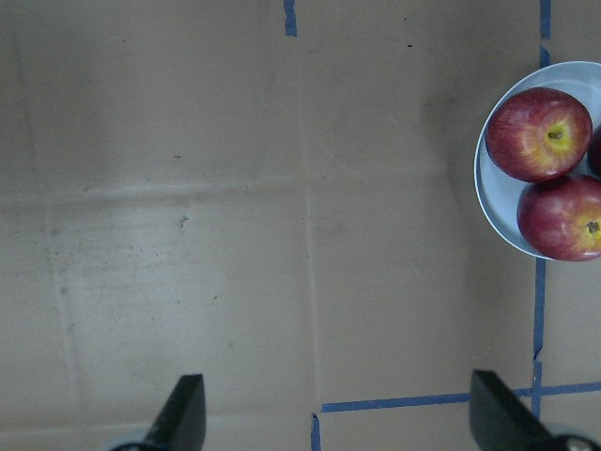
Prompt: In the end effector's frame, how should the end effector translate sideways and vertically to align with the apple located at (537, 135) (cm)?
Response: 17.4 cm right; 11.1 cm up

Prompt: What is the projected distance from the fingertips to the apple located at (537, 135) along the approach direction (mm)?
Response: 202 mm

